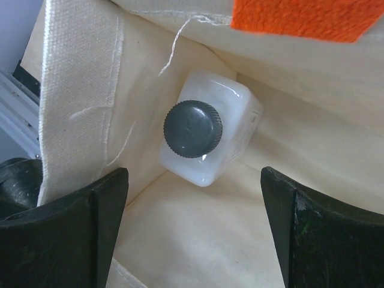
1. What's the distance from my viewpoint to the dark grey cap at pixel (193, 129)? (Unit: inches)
5.5 in.
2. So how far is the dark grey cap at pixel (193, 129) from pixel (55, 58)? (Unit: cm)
Around 7.8 cm.
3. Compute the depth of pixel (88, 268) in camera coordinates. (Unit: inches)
That's 3.7 in.
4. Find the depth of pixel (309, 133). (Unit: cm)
28.2 cm.
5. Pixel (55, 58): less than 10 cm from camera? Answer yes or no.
yes
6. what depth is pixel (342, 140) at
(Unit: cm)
That's 27.1 cm.
